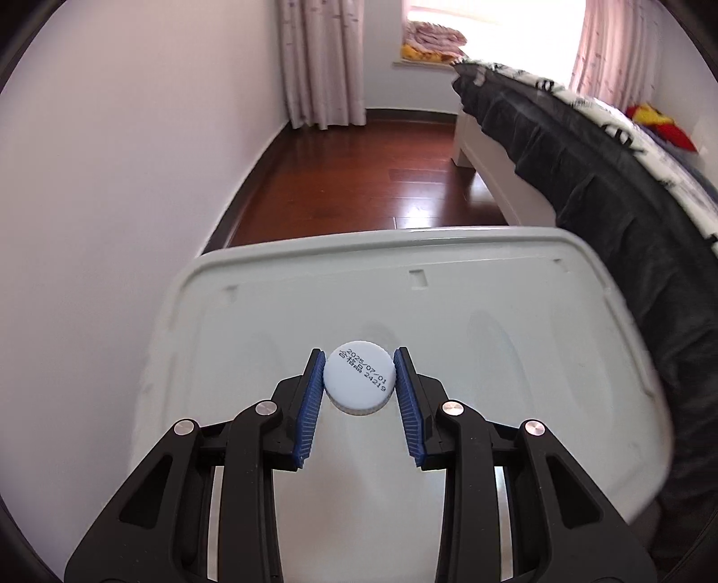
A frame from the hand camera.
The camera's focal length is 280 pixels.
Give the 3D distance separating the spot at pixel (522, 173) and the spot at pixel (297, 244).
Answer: roughly 58.5 centimetres
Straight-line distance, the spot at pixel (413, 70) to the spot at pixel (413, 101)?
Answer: Close to 23.5 centimetres.
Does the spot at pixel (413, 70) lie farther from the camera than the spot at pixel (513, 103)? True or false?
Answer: true
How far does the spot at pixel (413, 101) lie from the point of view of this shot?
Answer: Estimated at 153.1 centimetres.
